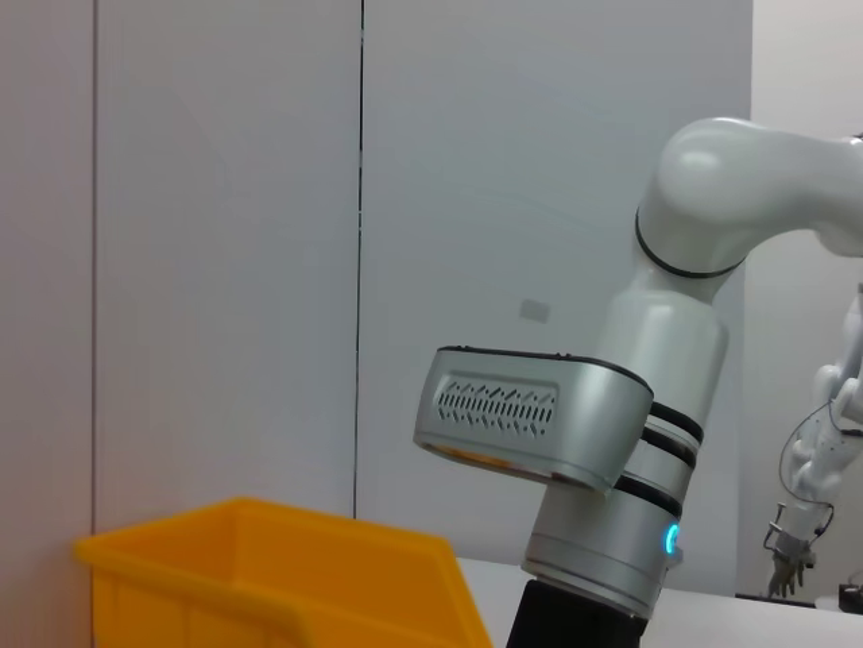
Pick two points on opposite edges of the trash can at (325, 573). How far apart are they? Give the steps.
Real size ~ 22.4 cm
Edge pixels: (91, 573), (461, 573)
Apparent size = 461 - 91 = 370 px
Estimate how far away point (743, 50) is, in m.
0.792
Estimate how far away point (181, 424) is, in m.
0.623
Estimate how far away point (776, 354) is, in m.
2.318
